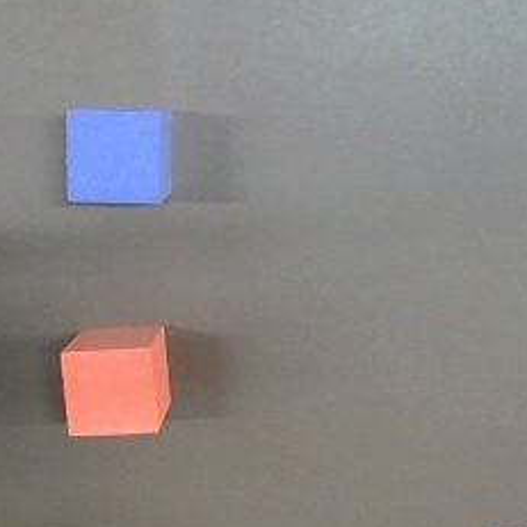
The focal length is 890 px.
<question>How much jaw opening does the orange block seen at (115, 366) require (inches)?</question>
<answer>2.7 in</answer>
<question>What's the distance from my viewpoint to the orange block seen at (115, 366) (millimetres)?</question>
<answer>600 mm</answer>
